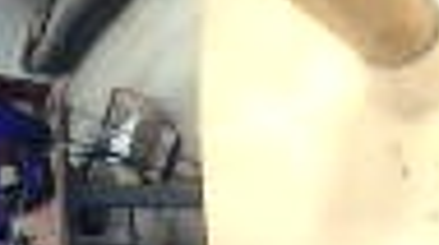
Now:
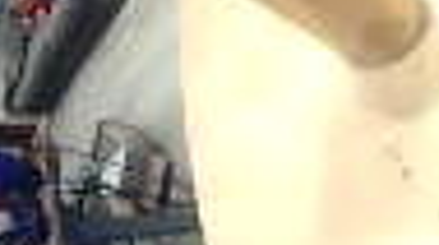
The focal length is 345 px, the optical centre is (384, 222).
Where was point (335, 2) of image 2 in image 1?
[355, 2]
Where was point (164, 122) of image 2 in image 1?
[177, 96]
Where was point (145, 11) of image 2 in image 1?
out of view
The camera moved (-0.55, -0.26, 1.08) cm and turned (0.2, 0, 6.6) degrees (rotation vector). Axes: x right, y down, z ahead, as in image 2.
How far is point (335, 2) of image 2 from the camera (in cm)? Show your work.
Same point in image 1: (355, 2)
Lens distortion: too large to triangulate
Depth ≈ 21.7 cm
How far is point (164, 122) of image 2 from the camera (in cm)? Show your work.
Same point in image 1: (177, 96)
Lens distortion: too large to triangulate
Depth ≈ 161.8 cm
